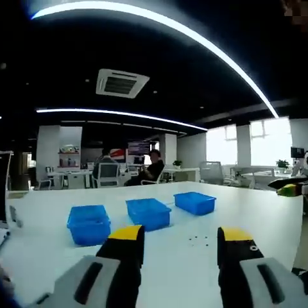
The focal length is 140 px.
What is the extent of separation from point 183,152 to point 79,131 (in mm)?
4537

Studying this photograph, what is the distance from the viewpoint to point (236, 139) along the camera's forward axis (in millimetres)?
4457

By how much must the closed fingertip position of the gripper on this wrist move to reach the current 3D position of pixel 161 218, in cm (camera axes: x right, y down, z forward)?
(0.0, 13.4, 26.3)

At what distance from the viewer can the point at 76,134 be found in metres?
3.639

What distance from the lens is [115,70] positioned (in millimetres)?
1910

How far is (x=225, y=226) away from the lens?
33.3 centimetres

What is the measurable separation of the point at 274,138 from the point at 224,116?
1961 millimetres

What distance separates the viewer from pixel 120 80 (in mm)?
2220

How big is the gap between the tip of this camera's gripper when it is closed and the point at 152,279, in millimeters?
156

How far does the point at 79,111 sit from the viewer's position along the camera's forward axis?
332.6 cm

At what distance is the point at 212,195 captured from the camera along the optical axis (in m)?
0.738

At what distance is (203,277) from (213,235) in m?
0.166

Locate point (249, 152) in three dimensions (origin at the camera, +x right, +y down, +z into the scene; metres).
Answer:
(3.377, -0.106, 3.973)

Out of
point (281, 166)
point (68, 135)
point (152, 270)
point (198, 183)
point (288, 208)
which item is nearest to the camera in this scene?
point (152, 270)

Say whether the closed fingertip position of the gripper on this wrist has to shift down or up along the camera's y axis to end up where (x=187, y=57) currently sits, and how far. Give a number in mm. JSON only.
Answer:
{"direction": "up", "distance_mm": 1673}

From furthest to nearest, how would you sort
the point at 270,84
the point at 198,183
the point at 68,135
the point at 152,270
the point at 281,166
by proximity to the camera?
the point at 68,135
the point at 281,166
the point at 270,84
the point at 198,183
the point at 152,270

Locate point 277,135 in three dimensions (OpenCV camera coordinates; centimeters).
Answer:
(403.3, -75.5, 307.4)

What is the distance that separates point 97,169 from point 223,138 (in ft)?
15.292

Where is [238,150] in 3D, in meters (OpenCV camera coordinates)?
(3.134, -0.192, 4.362)

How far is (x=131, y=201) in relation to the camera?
1.647 feet

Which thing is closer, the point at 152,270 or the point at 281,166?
the point at 152,270

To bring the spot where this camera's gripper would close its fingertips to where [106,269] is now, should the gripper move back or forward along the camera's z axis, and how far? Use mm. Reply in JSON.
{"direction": "back", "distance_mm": 69}

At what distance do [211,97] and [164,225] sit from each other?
3.475 m

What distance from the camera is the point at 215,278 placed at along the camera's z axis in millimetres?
136

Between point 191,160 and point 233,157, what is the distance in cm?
191.9

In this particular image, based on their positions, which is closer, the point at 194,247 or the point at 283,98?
the point at 194,247

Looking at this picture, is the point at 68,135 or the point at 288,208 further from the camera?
the point at 68,135
